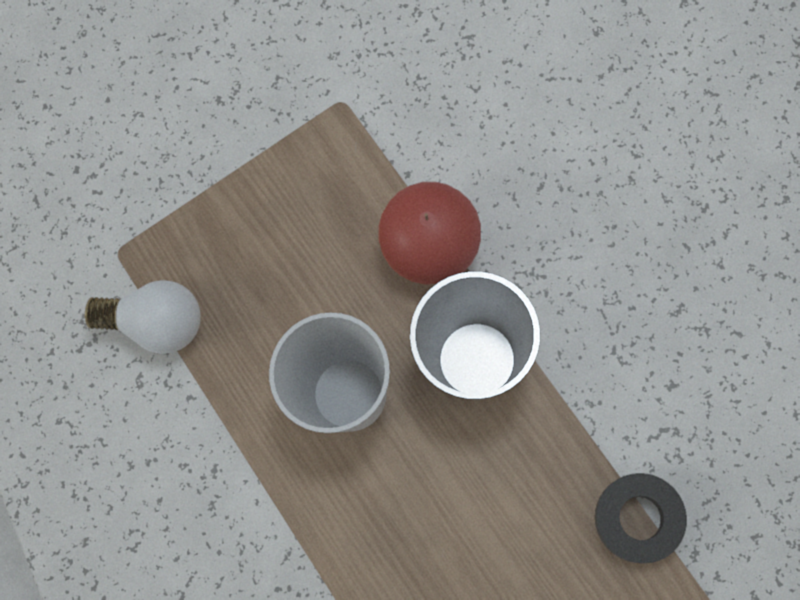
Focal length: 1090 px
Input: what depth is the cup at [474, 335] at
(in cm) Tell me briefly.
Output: Close to 85.5 centimetres.
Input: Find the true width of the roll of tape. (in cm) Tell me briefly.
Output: roughly 6.6 centimetres
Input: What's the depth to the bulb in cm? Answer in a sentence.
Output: The bulb sits about 82.7 centimetres away.
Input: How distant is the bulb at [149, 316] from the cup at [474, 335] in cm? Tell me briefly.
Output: Looks like 25.0 centimetres.
